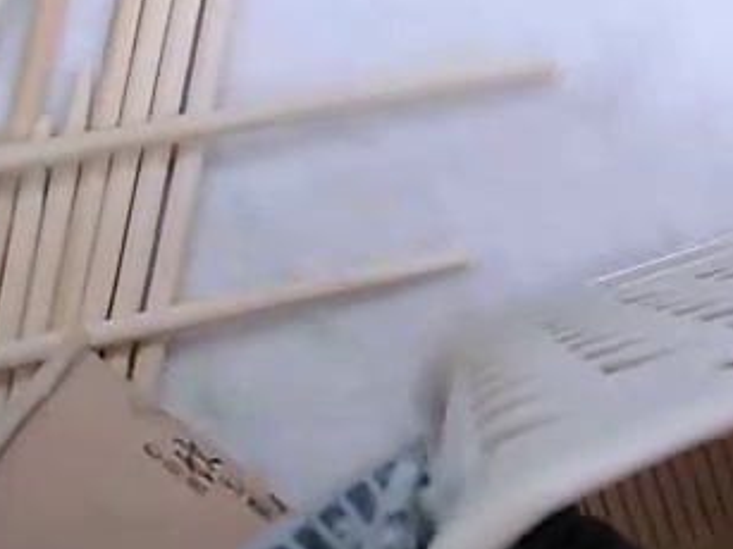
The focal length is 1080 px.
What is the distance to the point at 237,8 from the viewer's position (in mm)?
219

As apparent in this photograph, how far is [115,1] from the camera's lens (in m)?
0.22

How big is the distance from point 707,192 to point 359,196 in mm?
72

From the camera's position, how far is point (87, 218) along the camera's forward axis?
0.23 metres

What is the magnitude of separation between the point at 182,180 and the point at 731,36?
114 millimetres

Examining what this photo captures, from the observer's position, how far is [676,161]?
216 millimetres

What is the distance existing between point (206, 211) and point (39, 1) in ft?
0.17

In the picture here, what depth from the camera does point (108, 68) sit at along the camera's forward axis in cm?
22.2

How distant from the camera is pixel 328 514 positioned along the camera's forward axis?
0.12m

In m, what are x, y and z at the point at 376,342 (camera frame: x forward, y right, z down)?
(0.227, 0.002, 0.014)

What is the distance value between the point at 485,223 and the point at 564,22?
43mm

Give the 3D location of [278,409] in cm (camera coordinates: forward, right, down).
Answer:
(23.0, -1.8, 2.8)

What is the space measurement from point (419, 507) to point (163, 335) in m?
0.12

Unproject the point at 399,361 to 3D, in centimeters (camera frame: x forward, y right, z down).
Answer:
(22.8, 0.7, 1.8)

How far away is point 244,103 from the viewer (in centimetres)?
22.2

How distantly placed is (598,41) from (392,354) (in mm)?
77

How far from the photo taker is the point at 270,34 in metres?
0.22

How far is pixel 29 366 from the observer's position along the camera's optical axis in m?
0.23
